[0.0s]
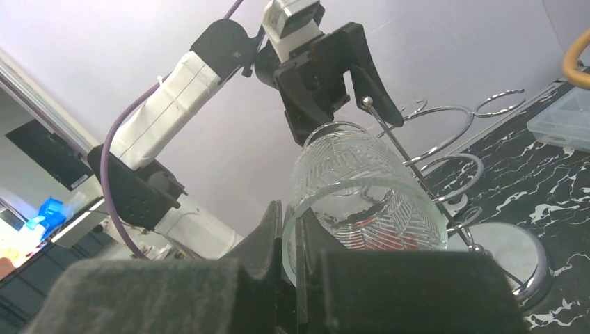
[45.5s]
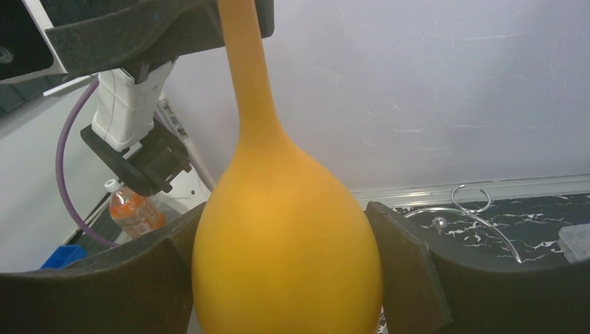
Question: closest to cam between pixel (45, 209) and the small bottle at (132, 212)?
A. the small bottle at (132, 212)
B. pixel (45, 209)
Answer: A.

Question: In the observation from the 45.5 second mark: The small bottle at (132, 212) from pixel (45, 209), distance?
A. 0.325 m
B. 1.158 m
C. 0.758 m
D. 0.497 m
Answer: C.

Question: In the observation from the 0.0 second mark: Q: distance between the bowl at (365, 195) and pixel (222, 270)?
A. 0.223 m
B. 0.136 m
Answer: B.

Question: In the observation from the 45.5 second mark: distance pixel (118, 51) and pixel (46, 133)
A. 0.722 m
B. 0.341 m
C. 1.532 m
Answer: C.

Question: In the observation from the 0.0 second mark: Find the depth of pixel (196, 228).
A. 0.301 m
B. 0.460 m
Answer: B.

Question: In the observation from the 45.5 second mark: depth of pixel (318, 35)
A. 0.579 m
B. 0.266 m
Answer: A.

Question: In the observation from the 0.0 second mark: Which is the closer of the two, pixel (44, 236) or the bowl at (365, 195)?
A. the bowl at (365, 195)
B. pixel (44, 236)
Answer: A.

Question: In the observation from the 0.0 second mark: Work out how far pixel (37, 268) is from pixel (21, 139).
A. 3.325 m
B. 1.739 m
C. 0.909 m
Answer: B.

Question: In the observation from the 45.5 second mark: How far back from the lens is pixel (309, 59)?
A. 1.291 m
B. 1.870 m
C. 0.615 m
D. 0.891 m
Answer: C.

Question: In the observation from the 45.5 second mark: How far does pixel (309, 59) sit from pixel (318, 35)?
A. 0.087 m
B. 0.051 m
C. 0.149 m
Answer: B.

